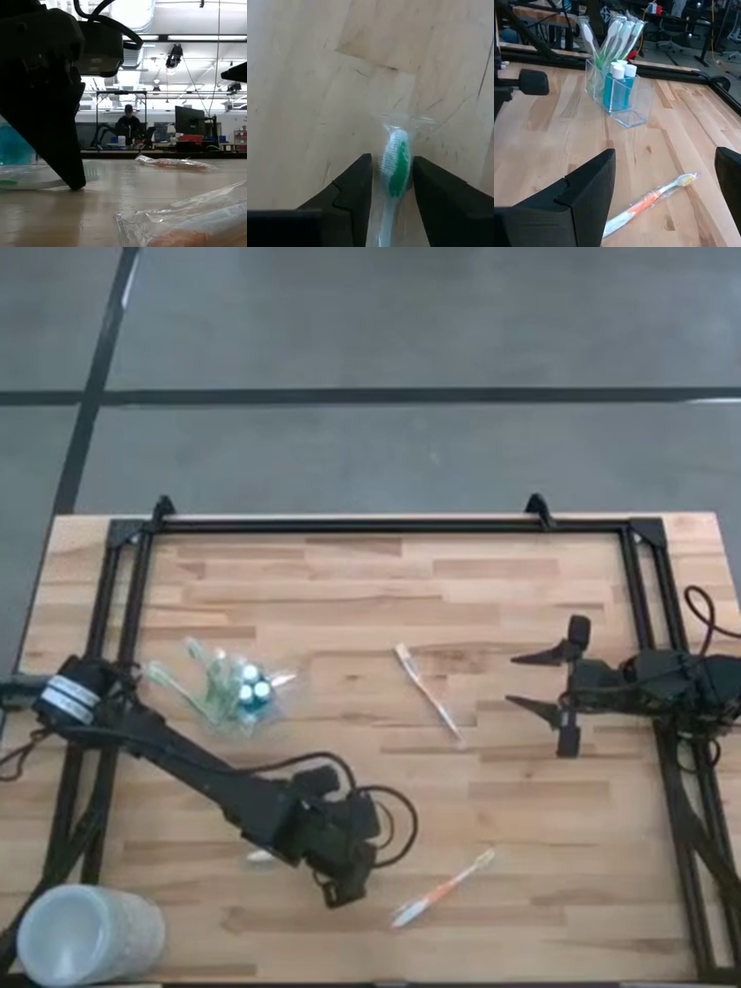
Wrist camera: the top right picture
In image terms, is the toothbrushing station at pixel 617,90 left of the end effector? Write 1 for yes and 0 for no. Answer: 1
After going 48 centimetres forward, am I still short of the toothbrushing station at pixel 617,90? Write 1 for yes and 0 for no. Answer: 0
